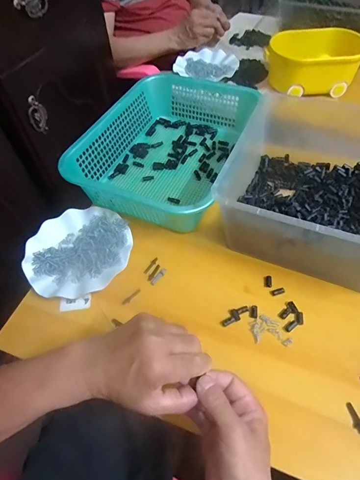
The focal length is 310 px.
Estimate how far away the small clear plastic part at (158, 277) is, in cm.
52.2
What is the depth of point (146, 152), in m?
0.608
